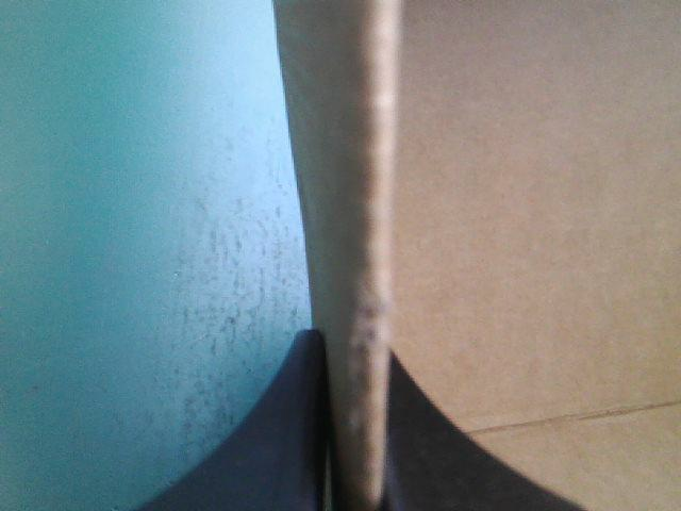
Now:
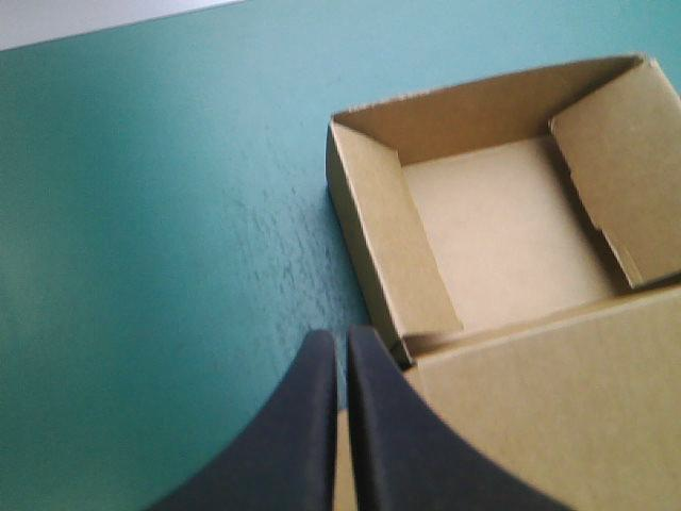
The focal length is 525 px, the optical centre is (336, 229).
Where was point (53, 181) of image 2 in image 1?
out of view
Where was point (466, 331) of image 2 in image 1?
hidden
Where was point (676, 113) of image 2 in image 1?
out of view
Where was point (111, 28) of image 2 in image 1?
out of view
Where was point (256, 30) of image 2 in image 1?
out of view
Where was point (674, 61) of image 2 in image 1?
out of view
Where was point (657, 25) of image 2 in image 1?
out of view
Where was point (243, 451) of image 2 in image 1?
on the gripper
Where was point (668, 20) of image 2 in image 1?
out of view
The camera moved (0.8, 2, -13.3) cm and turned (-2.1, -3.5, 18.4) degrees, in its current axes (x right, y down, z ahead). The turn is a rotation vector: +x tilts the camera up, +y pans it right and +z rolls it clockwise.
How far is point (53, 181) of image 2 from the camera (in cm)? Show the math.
In image 1: out of view, so can't triangulate
Depth by eye ≈ 50.2 cm
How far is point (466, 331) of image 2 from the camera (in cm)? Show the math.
In image 1: hidden, so can't triangulate
Depth by eye ≈ 45.6 cm
